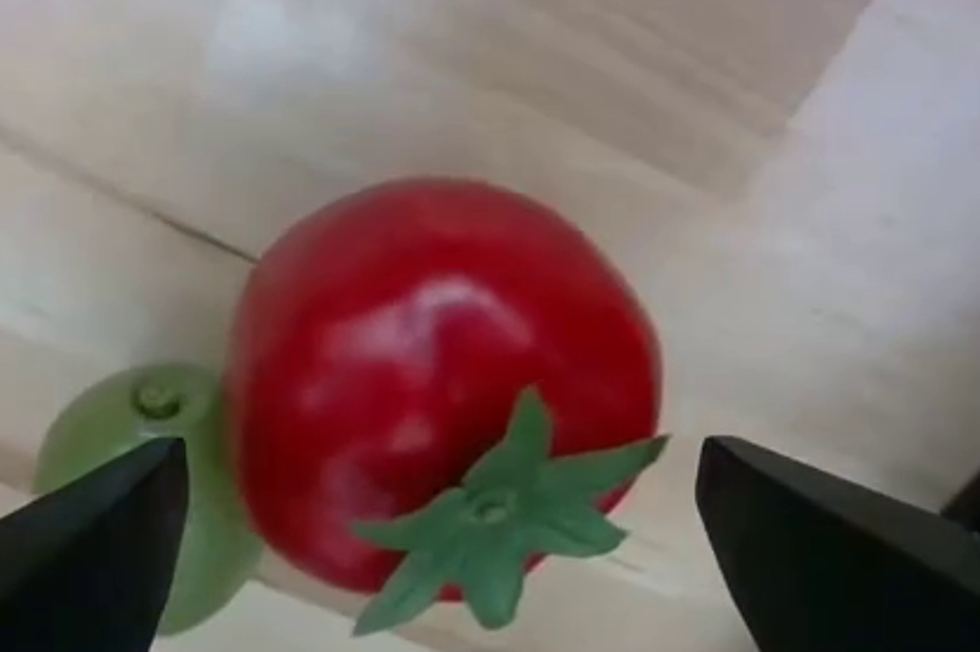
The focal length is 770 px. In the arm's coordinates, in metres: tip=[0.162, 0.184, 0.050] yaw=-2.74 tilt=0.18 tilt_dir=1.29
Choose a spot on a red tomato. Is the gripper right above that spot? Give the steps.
Red tomato: at (441, 410)
Where the gripper would land: (466, 479)
Error right in the picture ≈ -0.003 m
Error up in the picture ≈ 0.012 m
Picture right, in the arm's axes = (cos(yaw), sin(yaw)) = (cos(-2.74), sin(-2.74)) = (-0.920, -0.391)
Picture up, in the arm's axes = (-sin(yaw), cos(yaw)) = (0.391, -0.920)
Move = error right × picture right + error up × picture up = -0.003 × (-0.920, -0.391) + 0.012 × (0.391, -0.920) = (0.007, -0.010) m
Target = tip + move = (0.162, 0.184) + (0.007, -0.010) = (0.169, 0.174) m
Length of the move = √(0.007² + (-0.010)²) = 0.012 m
Lined up (within 0.02 m)? 0.012 < 0.02, so yes
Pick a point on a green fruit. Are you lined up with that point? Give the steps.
Green fruit: at (213, 526)
Where the gripper would land: (466, 479)
Error right in the picture ≈ -0.045 m
Error up in the picture ≈ -0.029 m
Picture right, in the arm's axes = (cos(yaw), sin(yaw)) = (cos(-2.74), sin(-2.74)) = (-0.920, -0.391)
Picture up, in the arm's axes = (-sin(yaw), cos(yaw)) = (0.391, -0.920)
Move = error right × picture right + error up × picture up = -0.045 × (-0.920, -0.391) + (-0.029) × (0.391, -0.920) = (0.030, 0.044) m
Target = tip + move = (0.162, 0.184) + (0.030, 0.044) = (0.192, 0.228) m
Length of the move = √(0.030² + 0.044²) = 0.053 m
Lined up (within 0.02 m)? 0.053 ≥ 0.02, so no
